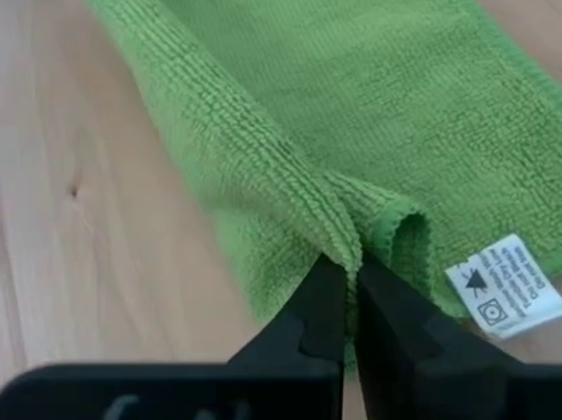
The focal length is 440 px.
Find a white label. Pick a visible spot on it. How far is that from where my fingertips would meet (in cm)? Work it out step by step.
Where the fingertips would meet: pixel (352, 270), depth ≈ 10.9 cm
White label: pixel (506, 288), depth ≈ 11.4 cm
Ahead = object depth - fingertip depth = 11.4 - 10.9 = 0.5 cm
Right of the fingertips ≈ 4.1 cm
Down from the fingertips ≈ 0.6 cm
Distance = sqrt(ahead^2 + right^2 + down^2) = sqrt(0.5^2 + 4.1^2 + 0.6^2) = 4.2 cm
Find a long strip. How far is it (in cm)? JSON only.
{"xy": [326, 76], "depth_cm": 16.1}
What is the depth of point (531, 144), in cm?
13.4
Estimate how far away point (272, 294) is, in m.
0.122
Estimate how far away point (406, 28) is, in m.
0.162
